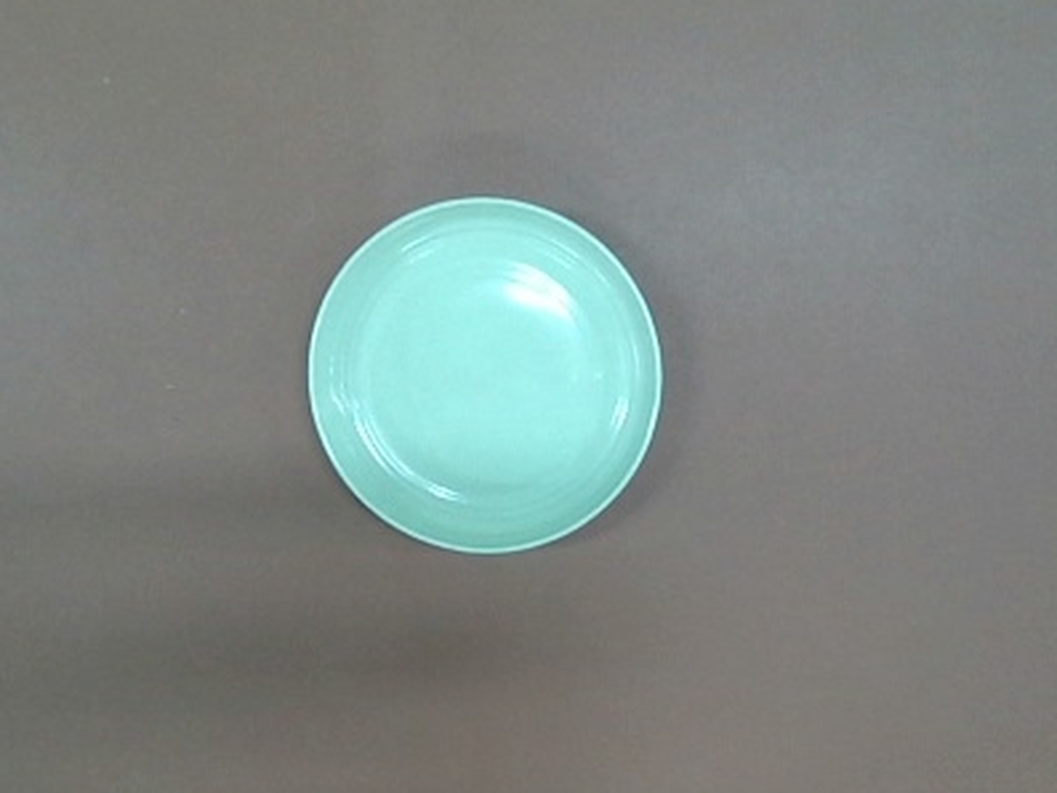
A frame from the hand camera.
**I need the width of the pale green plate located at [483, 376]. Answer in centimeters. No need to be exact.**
20cm.

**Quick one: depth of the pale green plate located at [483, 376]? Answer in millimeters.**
599mm.

